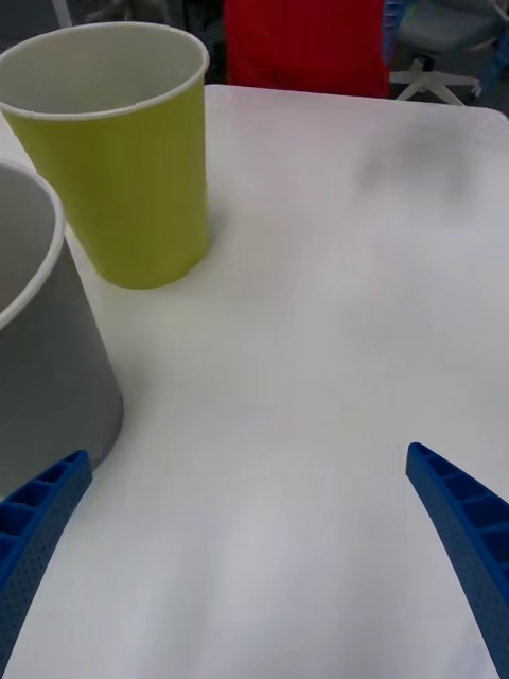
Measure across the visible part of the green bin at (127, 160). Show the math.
True span ≈ 16.8 cm
Edge pixels: (29, 155), (204, 155)
Apparent span = 204 - 29 = 175 px
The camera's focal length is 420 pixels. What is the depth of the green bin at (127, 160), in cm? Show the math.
Distance from the camera = focal length * true span / apparent span = 420 * 16.8 / 175 = 40.3 cm
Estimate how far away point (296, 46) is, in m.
0.800
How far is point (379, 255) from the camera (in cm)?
53.5
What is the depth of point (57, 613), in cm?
32.6
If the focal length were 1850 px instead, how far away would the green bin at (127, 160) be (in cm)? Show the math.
Distance from the camera = focal length * true span / apparent span = 1850 * 16.8 / 175 = 177.6 cm
